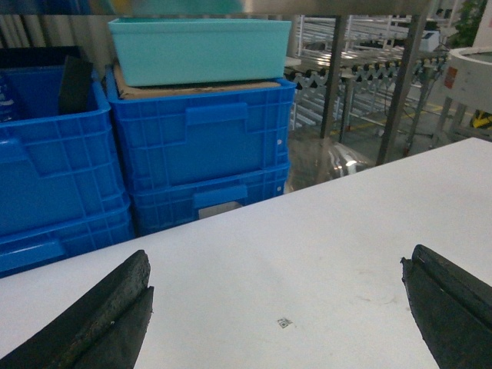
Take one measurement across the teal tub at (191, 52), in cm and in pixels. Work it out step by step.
True span ≈ 29.9 cm
Opposite edges: (117, 52), (286, 52)
Span in pixels = 286 − 117 = 169 px
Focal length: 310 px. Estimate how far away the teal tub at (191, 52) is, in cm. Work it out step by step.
Distance from the camera = focal length × true span ÷ span in pixels = 310 × 29.9 ÷ 169 = 54.8 cm
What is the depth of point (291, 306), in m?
0.39
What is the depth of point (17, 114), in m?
0.65
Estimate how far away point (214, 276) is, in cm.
43.6
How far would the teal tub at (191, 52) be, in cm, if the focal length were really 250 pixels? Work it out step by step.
Distance from the camera = focal length × true span ÷ span in pixels = 250 × 29.9 ÷ 169 = 44.2 cm
